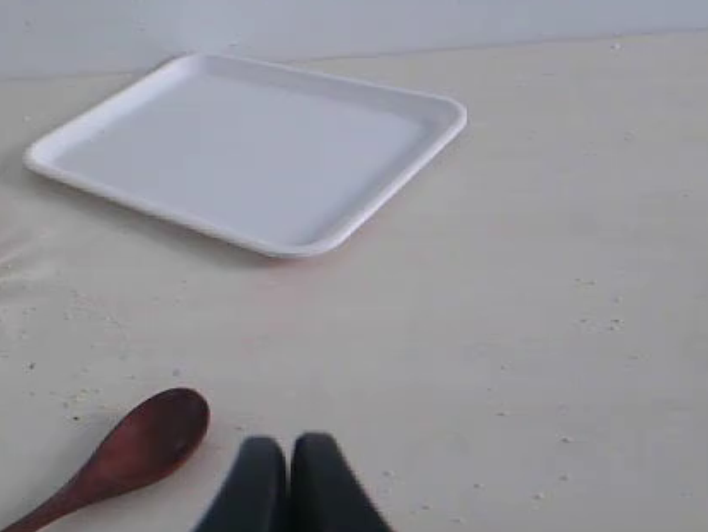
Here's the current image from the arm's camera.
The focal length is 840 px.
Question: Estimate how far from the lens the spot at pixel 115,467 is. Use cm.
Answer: 34.5 centimetres

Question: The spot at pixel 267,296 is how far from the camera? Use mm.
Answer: 438 millimetres

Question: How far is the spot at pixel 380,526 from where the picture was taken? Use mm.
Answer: 92 millimetres

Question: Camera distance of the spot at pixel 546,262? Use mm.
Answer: 442 millimetres

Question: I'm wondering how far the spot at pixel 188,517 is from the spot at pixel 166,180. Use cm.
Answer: 26.5 centimetres

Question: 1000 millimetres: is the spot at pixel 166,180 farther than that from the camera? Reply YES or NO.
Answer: NO

